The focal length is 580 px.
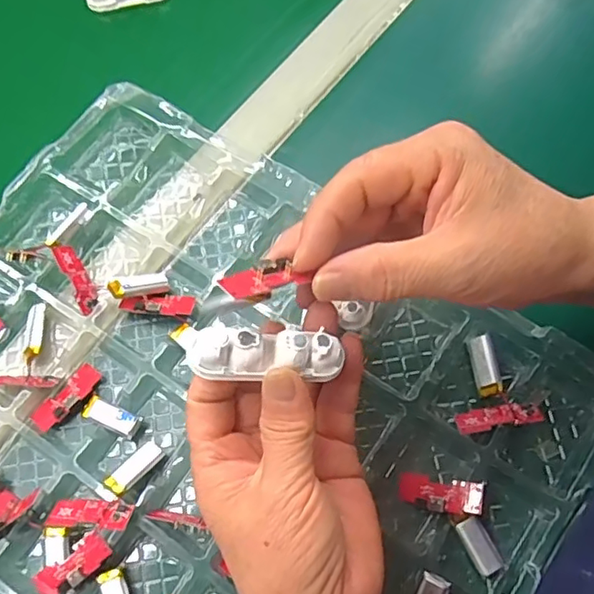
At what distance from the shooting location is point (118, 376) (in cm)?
33.3

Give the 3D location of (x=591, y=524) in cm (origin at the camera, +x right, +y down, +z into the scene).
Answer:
(13.4, 10.5, 25.6)

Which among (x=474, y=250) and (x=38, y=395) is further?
(x=38, y=395)

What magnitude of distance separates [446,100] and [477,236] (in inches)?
12.10

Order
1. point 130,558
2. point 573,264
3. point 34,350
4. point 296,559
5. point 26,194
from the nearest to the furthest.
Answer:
point 296,559
point 573,264
point 130,558
point 34,350
point 26,194

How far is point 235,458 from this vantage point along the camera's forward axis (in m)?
0.241

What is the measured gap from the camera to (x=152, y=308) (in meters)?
0.336

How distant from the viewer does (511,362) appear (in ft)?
1.087

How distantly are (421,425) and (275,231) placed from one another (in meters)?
0.147

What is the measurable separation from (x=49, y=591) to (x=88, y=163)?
25.5 centimetres

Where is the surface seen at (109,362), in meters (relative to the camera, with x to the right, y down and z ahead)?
(-0.110, 0.039, 0.335)

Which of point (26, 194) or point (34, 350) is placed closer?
point (34, 350)

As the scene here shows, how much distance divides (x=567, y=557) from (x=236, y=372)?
0.573ft

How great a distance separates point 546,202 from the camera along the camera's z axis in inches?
9.01

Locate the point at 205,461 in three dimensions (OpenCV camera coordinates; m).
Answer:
(-0.039, 0.071, 0.239)

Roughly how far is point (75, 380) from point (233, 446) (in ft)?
0.425

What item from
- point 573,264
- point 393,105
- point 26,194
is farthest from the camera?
point 393,105

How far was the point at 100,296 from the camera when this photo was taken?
343 millimetres

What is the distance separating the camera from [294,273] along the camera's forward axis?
22.5 cm

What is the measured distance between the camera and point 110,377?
0.332 metres

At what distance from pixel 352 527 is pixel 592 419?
16.4 cm

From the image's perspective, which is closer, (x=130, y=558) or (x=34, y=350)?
(x=130, y=558)

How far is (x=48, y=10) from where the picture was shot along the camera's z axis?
0.798 meters
